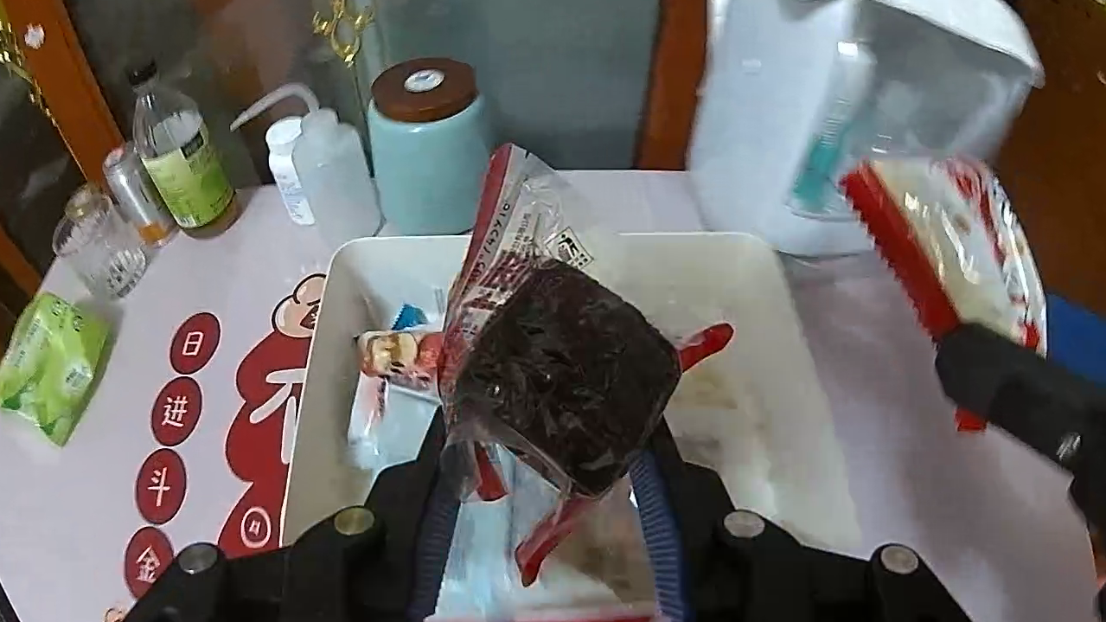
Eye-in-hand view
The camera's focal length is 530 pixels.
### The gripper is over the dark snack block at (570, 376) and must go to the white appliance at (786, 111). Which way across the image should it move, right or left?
right

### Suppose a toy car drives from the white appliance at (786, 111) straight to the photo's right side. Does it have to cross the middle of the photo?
no

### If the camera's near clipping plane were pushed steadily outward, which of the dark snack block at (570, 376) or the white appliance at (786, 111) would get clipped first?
the dark snack block

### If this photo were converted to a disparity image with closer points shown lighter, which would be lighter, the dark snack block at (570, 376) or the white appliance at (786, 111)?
the dark snack block

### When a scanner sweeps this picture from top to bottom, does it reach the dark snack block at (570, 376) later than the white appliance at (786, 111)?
yes

